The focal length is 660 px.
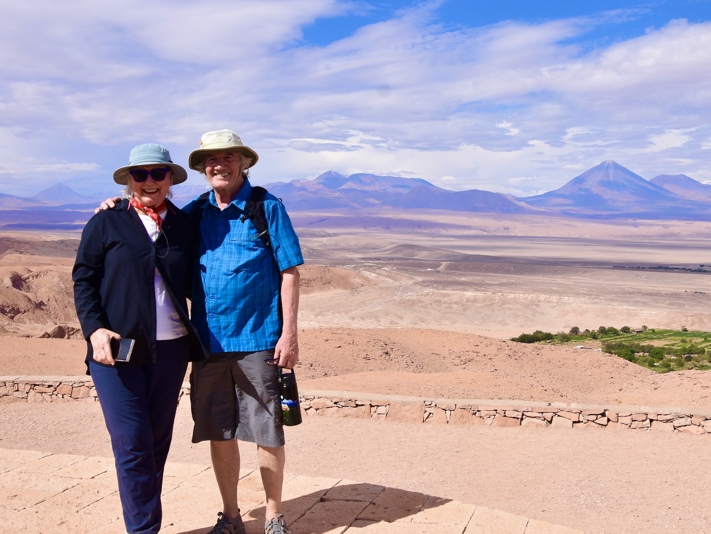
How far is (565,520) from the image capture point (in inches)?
200

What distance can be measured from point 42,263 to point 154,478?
37942mm

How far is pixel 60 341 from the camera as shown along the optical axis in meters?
13.6

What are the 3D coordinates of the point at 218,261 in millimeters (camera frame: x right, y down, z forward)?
(-642, -28, 3107)

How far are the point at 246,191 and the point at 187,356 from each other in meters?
0.83

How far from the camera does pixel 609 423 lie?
766 centimetres

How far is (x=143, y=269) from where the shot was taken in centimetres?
290

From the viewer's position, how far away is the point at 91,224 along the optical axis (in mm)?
2940

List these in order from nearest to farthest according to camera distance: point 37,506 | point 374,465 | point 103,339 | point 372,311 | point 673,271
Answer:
point 103,339 < point 37,506 < point 374,465 < point 372,311 < point 673,271

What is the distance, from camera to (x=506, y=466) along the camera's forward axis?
21.3ft

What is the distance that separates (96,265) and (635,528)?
428cm

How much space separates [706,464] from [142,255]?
5899mm

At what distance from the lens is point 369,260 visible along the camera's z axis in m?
71.3

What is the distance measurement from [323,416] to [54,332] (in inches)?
452

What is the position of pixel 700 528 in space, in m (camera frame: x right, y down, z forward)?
(2.59, 1.96, 4.80)

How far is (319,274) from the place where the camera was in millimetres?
44398

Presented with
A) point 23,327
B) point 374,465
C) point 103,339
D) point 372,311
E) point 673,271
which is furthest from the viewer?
point 673,271

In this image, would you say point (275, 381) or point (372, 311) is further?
point (372, 311)

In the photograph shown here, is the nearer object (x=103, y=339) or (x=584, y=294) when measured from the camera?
(x=103, y=339)

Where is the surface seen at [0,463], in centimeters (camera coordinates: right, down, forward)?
(-243, 135, 462)

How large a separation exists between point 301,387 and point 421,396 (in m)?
1.79

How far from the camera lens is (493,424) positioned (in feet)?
25.9

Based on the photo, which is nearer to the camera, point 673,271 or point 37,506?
point 37,506
